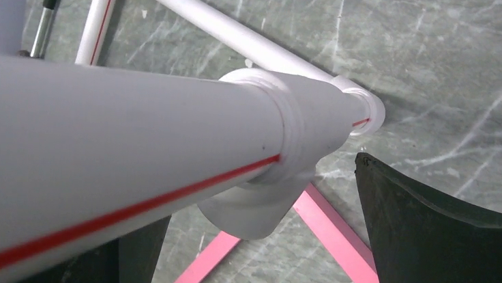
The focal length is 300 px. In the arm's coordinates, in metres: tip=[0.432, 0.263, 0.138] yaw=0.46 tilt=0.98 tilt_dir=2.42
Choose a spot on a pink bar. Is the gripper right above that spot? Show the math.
Pink bar: pixel (348, 249)
Spot straight below the gripper: (343, 142)
Offset right in the image: about 0.011 m
Offset up in the image: about -0.084 m
Image right, in the arm's axes = (cos(yaw), sin(yaw)) = (cos(0.46), sin(0.46)) = (0.896, 0.444)
Image up, in the arm's axes = (-sin(yaw), cos(yaw)) = (-0.444, 0.896)
Move = offset right * image right + offset up * image up = 0.011 * (0.896, 0.444) + (-0.084) * (-0.444, 0.896) = (0.047, -0.070) m
Target = tip + move = (0.432, 0.263) + (0.047, -0.070) = (0.479, 0.193) m
Length of the move = sqrt(0.047^2 + (-0.070)^2) = 0.084 m
Lined up (within 0.02 m)? 0.084 >= 0.02, so no
